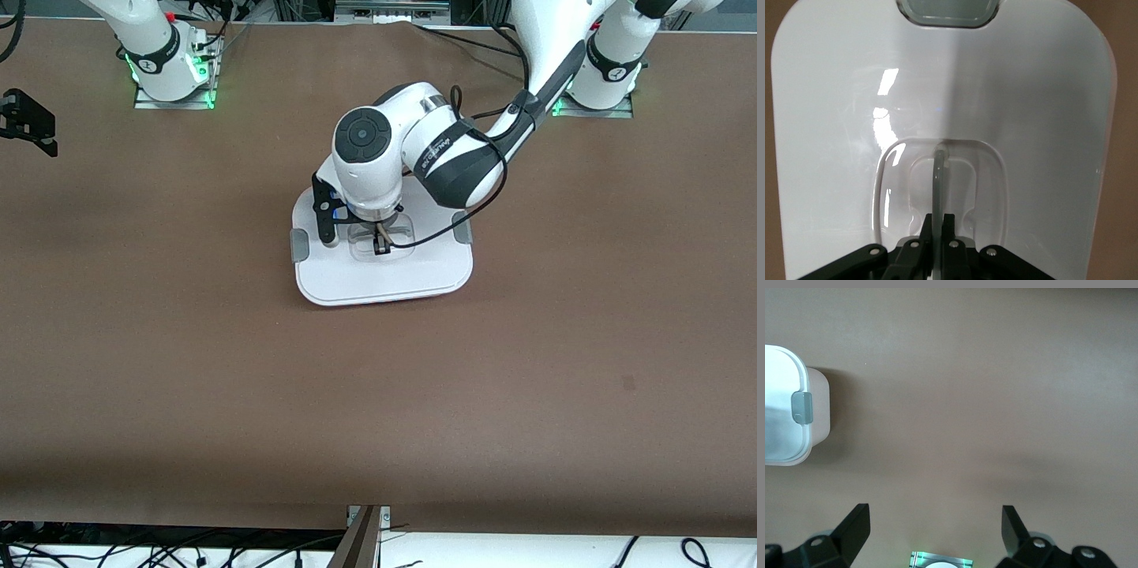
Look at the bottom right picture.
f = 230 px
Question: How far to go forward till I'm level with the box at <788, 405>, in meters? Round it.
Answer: around 0.30 meters

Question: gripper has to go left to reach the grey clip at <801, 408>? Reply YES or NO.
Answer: YES

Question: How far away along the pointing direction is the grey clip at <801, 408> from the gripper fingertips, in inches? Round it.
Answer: around 12 inches

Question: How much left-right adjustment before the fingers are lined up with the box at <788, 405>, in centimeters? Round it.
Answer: 31 centimeters left

